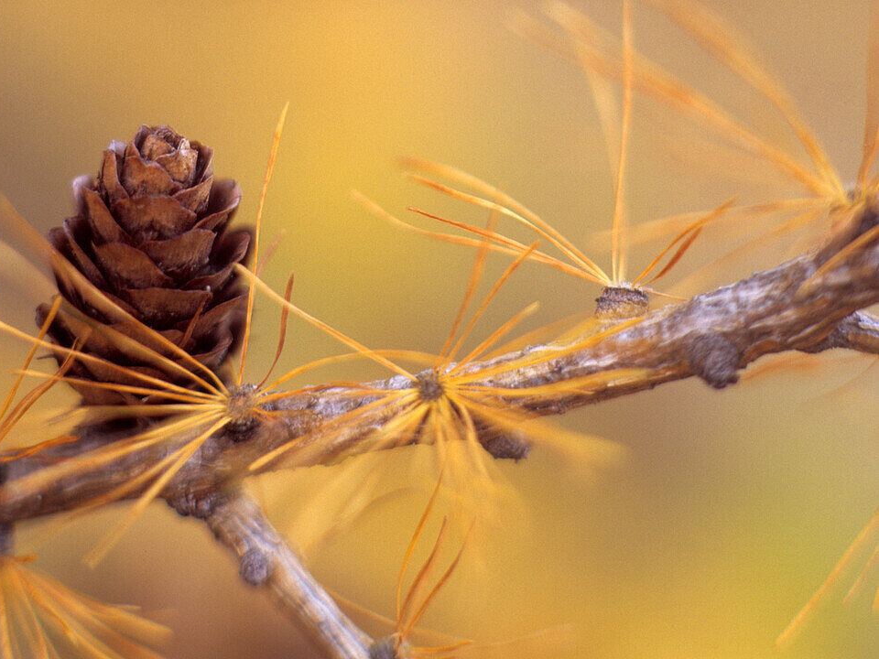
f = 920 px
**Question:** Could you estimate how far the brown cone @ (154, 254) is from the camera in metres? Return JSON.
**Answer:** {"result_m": 0.092}

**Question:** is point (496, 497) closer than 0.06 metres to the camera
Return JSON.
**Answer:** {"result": false}

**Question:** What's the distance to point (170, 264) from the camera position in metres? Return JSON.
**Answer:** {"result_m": 0.093}

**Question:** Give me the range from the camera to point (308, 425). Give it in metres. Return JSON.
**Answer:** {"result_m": 0.097}

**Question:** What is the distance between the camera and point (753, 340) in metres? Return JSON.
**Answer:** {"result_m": 0.085}

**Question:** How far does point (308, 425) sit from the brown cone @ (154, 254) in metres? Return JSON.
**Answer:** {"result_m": 0.024}

